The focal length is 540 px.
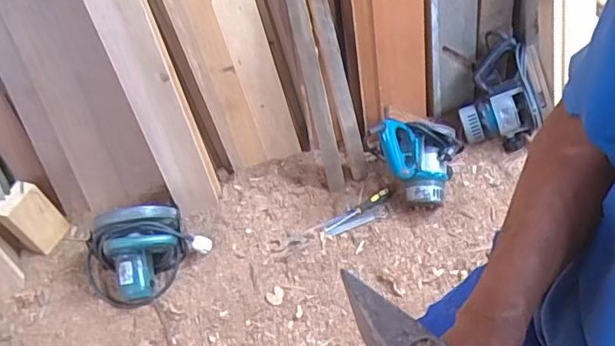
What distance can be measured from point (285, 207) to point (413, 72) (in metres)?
0.509

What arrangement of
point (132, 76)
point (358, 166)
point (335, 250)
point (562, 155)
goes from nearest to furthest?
point (562, 155) < point (132, 76) < point (335, 250) < point (358, 166)

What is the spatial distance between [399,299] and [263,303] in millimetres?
327

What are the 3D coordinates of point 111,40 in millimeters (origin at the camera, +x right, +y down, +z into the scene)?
(-393, -265, 1166)

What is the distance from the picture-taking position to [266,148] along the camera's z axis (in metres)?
1.486

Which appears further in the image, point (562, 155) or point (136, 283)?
point (136, 283)

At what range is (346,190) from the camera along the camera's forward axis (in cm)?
146.2

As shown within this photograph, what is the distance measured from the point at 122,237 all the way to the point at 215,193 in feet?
0.930

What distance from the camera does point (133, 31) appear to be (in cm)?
117.3

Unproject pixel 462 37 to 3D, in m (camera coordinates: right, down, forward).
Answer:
(0.417, -0.360, 1.454)

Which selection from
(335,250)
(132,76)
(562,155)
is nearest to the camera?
(562,155)

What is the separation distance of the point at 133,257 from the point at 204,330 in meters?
0.235

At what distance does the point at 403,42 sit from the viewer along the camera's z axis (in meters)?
1.436

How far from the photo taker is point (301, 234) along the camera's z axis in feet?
4.595

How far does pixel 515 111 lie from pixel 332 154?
1.662 ft

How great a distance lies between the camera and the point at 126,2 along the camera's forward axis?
1139 mm

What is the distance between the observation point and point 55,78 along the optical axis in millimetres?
1303

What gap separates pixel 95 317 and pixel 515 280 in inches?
46.64

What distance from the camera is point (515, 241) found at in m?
0.370

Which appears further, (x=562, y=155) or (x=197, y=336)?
(x=197, y=336)

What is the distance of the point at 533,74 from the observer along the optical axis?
1399mm

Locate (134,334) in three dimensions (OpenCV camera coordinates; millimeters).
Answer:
(-396, 374, 1272)

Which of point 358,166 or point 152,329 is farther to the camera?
point 358,166
